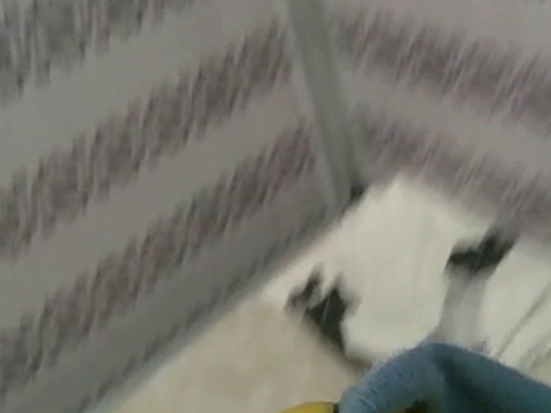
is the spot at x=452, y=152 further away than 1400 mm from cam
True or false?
false
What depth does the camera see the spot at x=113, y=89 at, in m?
0.673
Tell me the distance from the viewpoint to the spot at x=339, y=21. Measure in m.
0.759
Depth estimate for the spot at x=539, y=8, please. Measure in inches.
21.7
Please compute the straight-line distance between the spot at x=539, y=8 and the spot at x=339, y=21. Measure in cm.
25.5
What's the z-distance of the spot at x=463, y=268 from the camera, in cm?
72.6
